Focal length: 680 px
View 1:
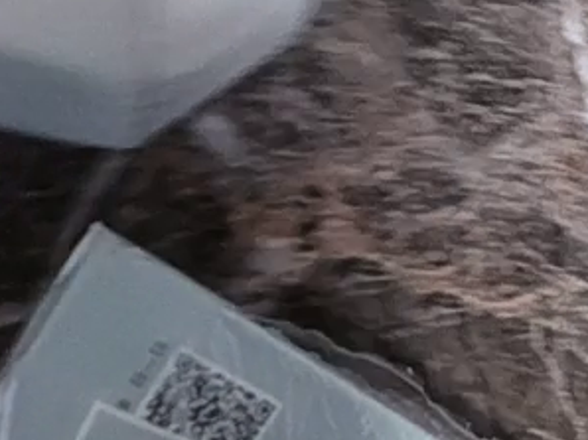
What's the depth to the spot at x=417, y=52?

~12.2 cm

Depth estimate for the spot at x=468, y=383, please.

~13.4 cm

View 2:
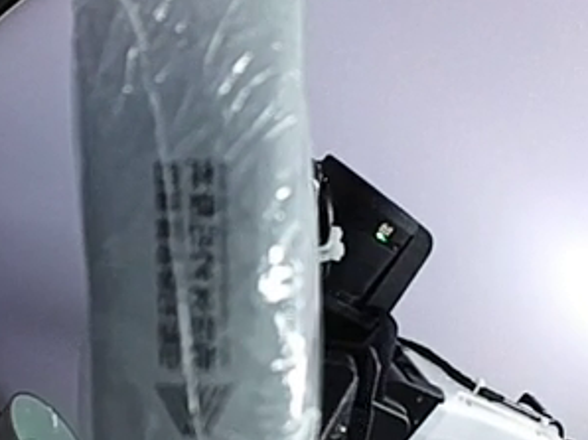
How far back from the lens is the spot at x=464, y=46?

~79.2 cm

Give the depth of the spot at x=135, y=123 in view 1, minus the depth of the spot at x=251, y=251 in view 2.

3.2 cm

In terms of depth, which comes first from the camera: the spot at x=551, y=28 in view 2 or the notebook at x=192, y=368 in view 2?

the notebook at x=192, y=368 in view 2

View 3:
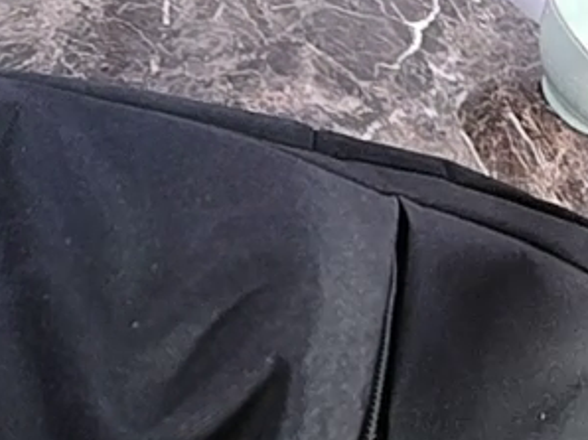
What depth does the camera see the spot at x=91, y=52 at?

~30.9 cm

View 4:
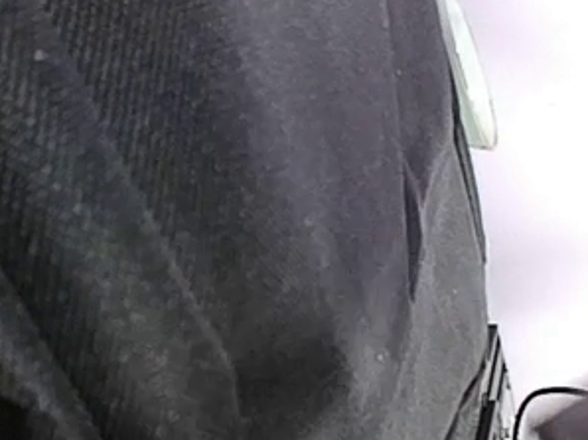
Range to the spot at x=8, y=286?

~6.8 cm

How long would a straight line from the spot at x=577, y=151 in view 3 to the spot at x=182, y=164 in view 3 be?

~32.9 cm

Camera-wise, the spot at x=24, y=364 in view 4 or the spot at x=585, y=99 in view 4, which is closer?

the spot at x=24, y=364 in view 4

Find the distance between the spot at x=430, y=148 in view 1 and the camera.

~12.5 cm

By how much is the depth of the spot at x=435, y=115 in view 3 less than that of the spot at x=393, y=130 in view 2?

41.5 cm

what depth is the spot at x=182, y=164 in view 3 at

~16.1 cm

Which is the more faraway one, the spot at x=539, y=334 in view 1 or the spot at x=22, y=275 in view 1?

the spot at x=539, y=334 in view 1

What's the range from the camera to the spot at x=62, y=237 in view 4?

~6.9 cm

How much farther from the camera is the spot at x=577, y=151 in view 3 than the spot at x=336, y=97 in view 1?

29.5 cm

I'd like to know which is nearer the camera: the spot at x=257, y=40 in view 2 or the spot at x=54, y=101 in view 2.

the spot at x=257, y=40 in view 2

